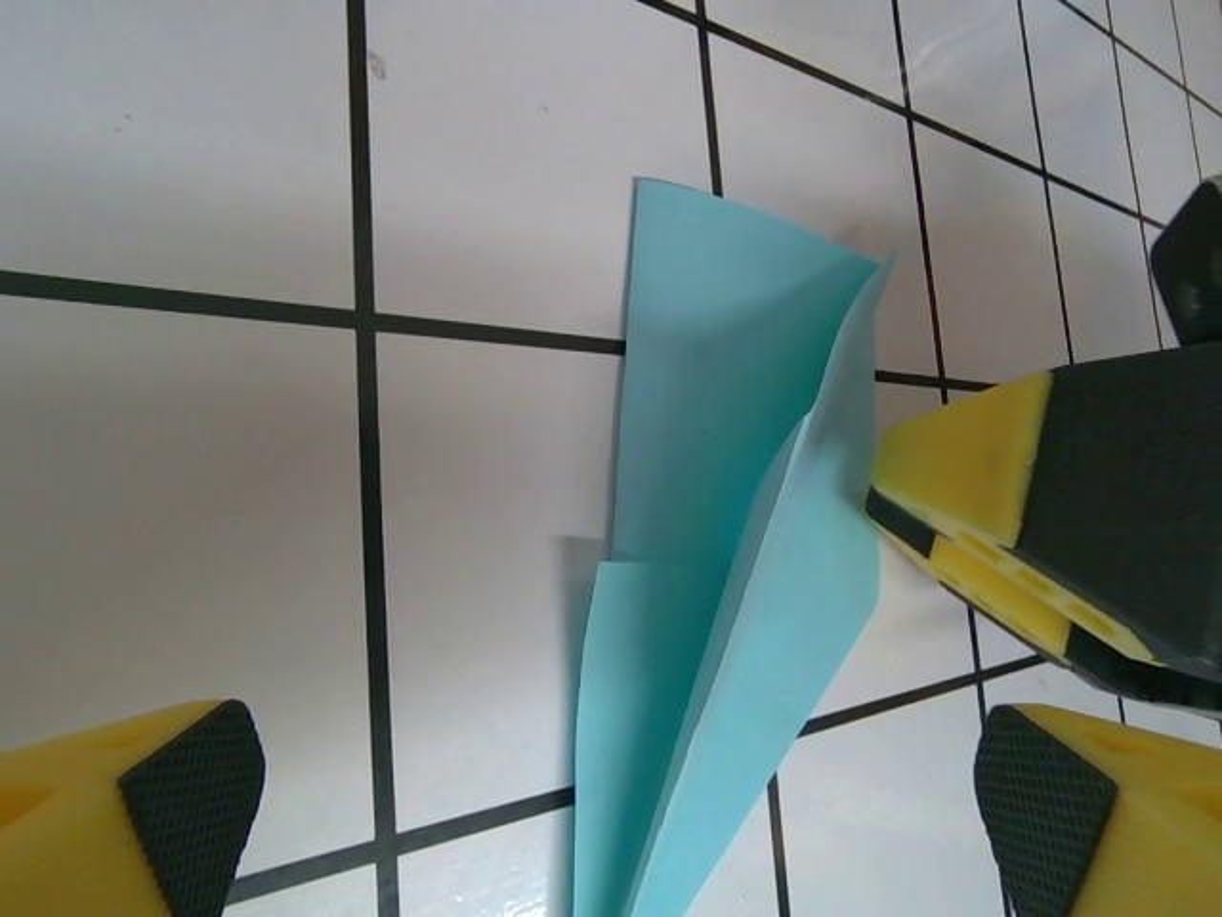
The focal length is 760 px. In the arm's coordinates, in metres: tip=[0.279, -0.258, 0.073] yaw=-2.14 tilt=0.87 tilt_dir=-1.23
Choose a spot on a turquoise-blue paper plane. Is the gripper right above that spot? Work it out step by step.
Turquoise-blue paper plane: at (736, 591)
Where the gripper would land: (419, 691)
Offset right in the picture: about 0.080 m
Offset up in the picture: about 0.020 m
Picture right, in the arm's axes = (cos(yaw), sin(yaw)) = (cos(-2.14), sin(-2.14)) = (-0.539, -0.842)
Picture up, in the arm's axes = (-sin(yaw), cos(yaw)) = (0.842, -0.539)
Move = offset right * picture right + offset up * picture up = 0.080 * (-0.539, -0.842) + 0.020 * (0.842, -0.539) = (-0.026, -0.078) m
Target = tip + move = (0.279, -0.258) + (-0.026, -0.078) = (0.253, -0.336) m
Length of the move = sqrt((-0.026)^2 + (-0.078)^2) = 0.082 m
Lined up (within 0.02 m)? 0.082 >= 0.02, so no
